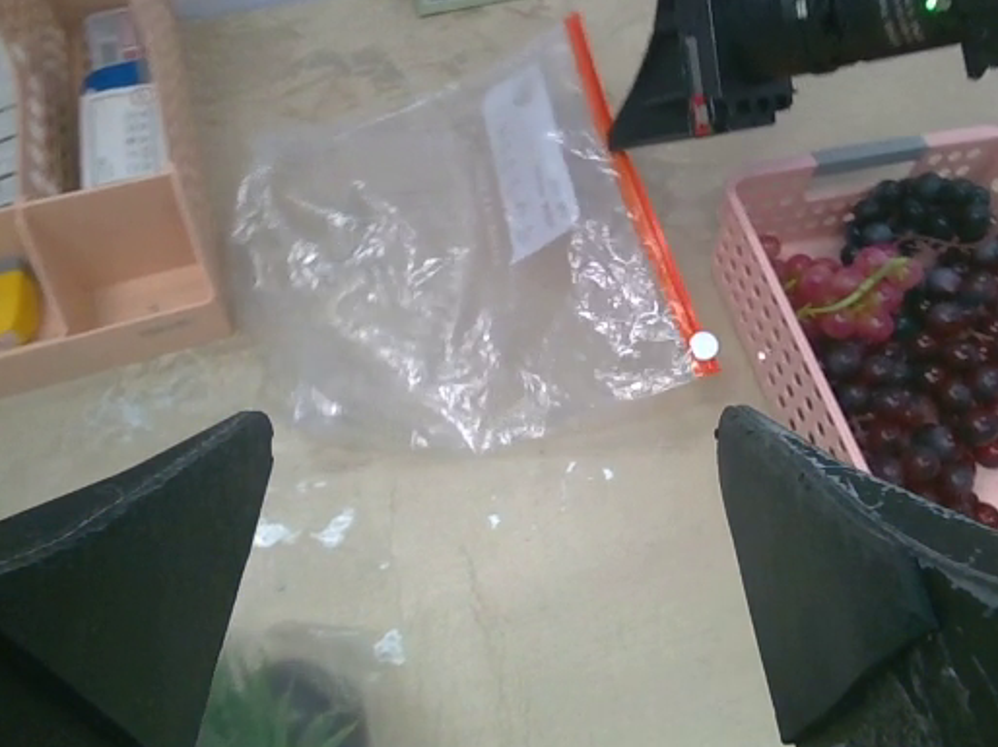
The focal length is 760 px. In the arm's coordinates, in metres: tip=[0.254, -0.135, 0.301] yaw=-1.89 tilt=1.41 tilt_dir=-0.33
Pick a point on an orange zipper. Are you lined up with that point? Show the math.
Orange zipper: at (637, 204)
Going straight down, the gripper lands at: (493, 650)
Error right in the image ≈ 0.083 m
Error up in the image ≈ 0.239 m
Image right, in the arm's axes = (cos(yaw), sin(yaw)) = (cos(-1.89), sin(-1.89)) = (-0.314, -0.949)
Image up, in the arm's axes = (-sin(yaw), cos(yaw)) = (0.949, -0.314)
Move = error right × image right + error up × image up = 0.083 × (-0.314, -0.949) + 0.239 × (0.949, -0.314) = (0.201, -0.154) m
Target = tip + move = (0.254, -0.135) + (0.201, -0.154) = (0.455, -0.289) m
Length of the move = √(0.201² + (-0.154)²) = 0.253 m
Lined up (within 0.02 m)? 0.253 ≥ 0.02, so no
